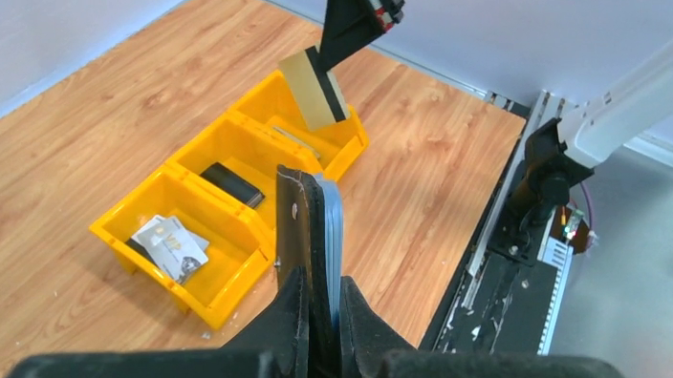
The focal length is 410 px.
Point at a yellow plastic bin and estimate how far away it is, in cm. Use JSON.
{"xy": [172, 193], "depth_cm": 53.3}
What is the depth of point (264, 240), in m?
0.503
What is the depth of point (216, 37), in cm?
78.5
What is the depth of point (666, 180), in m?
0.714
